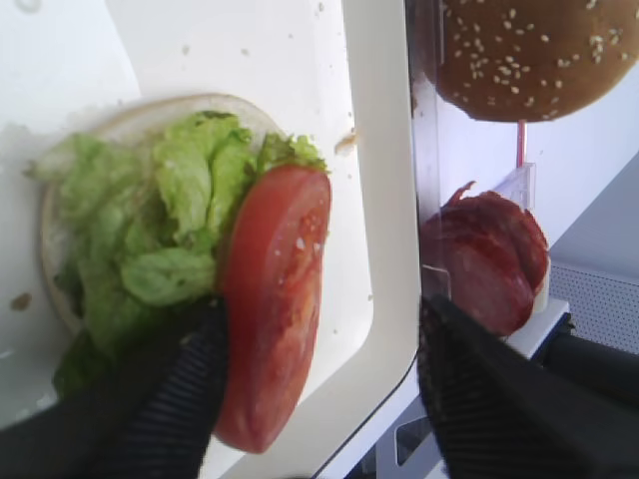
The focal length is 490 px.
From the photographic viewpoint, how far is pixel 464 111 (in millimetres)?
216

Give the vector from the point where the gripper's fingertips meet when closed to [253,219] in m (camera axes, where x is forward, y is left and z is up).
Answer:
(0.010, 0.019, 0.027)

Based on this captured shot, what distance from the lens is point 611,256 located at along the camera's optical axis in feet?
6.060

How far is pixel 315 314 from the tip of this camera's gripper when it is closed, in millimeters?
54

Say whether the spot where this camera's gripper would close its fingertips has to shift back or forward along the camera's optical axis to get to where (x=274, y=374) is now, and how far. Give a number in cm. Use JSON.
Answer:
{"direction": "forward", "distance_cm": 2.5}

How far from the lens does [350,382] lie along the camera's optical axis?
0.767 ft

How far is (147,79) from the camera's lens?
142 millimetres

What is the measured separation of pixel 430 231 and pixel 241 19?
13.4cm

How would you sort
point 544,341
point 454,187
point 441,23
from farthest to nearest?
point 544,341, point 454,187, point 441,23

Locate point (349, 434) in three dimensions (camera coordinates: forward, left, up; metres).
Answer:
(0.212, -0.013, -0.094)

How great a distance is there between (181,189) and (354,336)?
14.8 centimetres

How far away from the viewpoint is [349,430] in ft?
0.701

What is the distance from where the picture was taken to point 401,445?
418 mm

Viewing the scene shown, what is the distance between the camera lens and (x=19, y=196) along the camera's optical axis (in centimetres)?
12.2

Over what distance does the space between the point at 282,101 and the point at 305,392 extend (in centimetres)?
12.9

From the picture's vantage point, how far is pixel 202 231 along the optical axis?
0.123 m

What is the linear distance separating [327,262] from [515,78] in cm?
10.7

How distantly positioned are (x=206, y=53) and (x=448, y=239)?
14.0 cm

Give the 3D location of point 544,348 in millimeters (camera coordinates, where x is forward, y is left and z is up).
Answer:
(398, -181, -107)

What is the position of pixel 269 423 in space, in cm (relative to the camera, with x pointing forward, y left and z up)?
(14.9, 1.6, -6.3)

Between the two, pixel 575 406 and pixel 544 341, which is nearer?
pixel 575 406

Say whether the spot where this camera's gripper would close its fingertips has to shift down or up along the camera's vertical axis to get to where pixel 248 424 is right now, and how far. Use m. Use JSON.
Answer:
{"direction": "down", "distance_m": 0.031}

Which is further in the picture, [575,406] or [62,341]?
[62,341]

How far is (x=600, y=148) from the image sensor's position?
0.525 meters

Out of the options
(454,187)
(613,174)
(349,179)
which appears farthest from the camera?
(613,174)

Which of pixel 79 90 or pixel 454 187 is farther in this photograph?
pixel 454 187

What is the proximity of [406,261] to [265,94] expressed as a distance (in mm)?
106
